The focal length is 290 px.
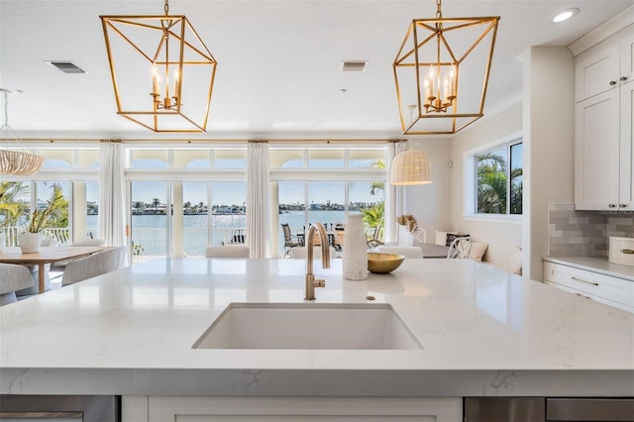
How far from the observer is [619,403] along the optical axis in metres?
0.63

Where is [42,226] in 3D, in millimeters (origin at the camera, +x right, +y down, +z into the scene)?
(-3385, 189, 3607)

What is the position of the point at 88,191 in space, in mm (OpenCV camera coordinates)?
(-4527, -383, 5809)

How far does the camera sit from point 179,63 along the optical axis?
1.33 metres

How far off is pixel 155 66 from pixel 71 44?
6.48ft

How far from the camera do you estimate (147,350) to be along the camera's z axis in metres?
0.69

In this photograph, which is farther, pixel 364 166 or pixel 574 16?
pixel 364 166

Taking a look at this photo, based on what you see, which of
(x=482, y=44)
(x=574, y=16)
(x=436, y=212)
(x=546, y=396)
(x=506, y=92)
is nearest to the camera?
(x=546, y=396)

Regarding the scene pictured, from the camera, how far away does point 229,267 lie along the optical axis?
5.44 feet

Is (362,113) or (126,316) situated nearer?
(126,316)

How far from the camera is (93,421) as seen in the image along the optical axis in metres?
0.64

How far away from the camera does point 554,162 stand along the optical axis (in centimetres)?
250

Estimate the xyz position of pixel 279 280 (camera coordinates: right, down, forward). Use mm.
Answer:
(-175, 329, 1381)

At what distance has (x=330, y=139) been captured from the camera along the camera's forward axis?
5605 mm

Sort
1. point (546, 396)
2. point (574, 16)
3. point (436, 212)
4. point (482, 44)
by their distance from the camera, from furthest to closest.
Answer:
point (436, 212) → point (482, 44) → point (574, 16) → point (546, 396)

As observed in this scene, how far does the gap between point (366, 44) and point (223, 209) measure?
4.30 m

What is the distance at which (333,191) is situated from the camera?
5.93 meters

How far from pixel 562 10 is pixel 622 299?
201 centimetres

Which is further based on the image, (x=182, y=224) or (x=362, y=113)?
(x=182, y=224)

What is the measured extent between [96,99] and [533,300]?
5.06 metres

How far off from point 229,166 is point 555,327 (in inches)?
222

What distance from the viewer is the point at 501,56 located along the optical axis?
2768 mm

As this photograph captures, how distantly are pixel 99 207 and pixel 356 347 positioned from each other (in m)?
6.13
